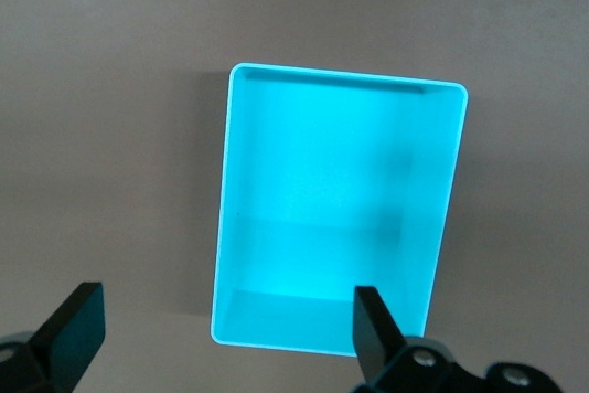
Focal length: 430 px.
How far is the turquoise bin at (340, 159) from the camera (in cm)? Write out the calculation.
Physical span: about 32.5 cm
Edges: (323, 352), (350, 73)
Span in pixels = sqrt((350 - 323)^2 + (352 - 73)^2) = 280 px
Distance = focal length * physical span / span in pixels = 430 * 32.5 / 280 = 49.9 cm
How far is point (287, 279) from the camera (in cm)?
57.2
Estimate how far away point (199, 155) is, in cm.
54.7
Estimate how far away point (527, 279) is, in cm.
56.3
